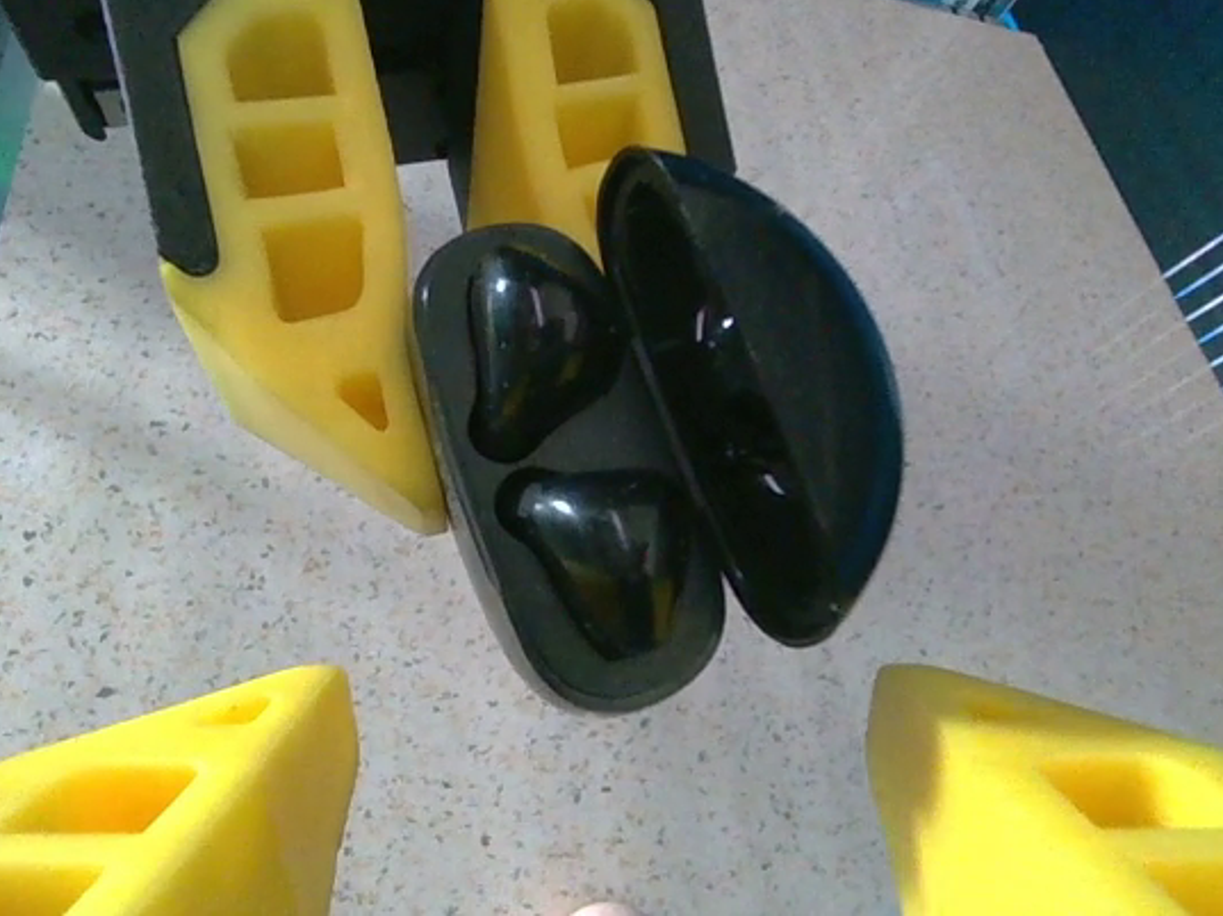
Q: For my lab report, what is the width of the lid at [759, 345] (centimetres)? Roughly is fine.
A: 2 centimetres
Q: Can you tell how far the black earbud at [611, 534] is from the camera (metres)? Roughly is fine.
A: 0.08 metres
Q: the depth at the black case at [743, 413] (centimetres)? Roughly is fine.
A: 8 centimetres
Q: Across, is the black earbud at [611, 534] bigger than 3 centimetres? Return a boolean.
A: false
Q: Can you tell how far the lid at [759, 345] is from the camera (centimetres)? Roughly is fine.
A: 7 centimetres
